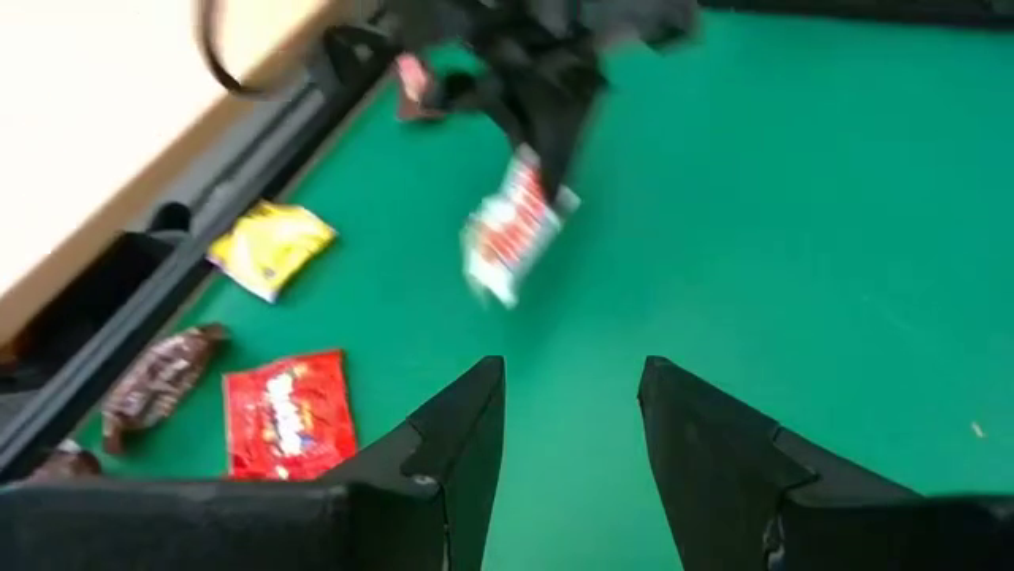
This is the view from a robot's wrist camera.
> For reaching the yellow packet located at 273,240, does the red packet located at 290,429 go up or down in the picture?
Up
> From this view, does the yellow packet located at 273,240 appear wider than 6.1 inches?
No
> If the camera stays put, does the yellow packet located at 273,240 need to go right or left to end up horizontally centred?
Right
